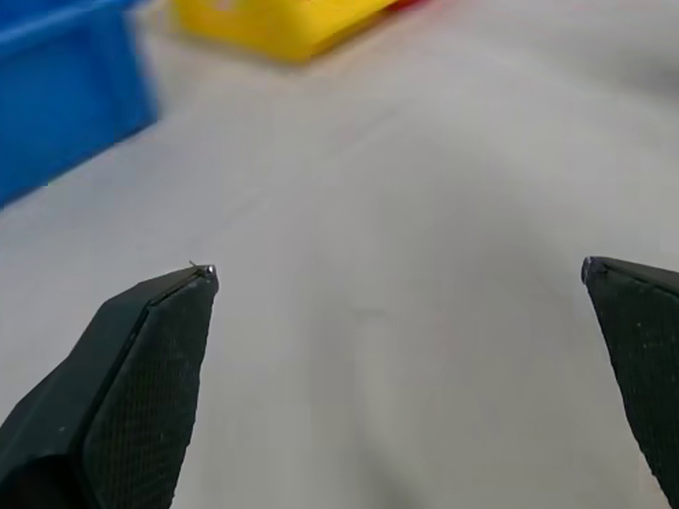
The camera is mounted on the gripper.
### how about the surface at (362, 28), is it farther than 30cm from the camera
Yes or no?
yes

### What's the camera's distance to the surface at (664, 381)? [centimeters]
8cm

### Is the surface at (403, 342) more than 9.1cm from where the picture was taken? Yes or no?
yes

### From where the camera stands, is the surface at (29, 201) or the surface at (639, 430) closer?
the surface at (639, 430)

### Let me know the depth of the surface at (33, 199). [centimeters]
28cm

### Tell me if the surface at (97, 122) is nearer to the camera than 66cm. Yes or no?
yes

